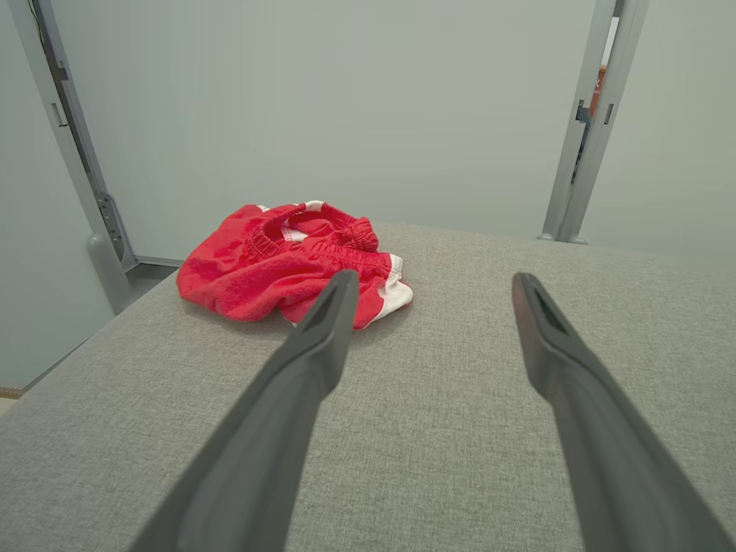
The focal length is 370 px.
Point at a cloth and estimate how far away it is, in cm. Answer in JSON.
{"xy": [281, 269], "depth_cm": 27.7}
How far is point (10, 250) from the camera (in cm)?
49.5
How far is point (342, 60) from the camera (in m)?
0.644
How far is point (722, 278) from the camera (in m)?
0.400
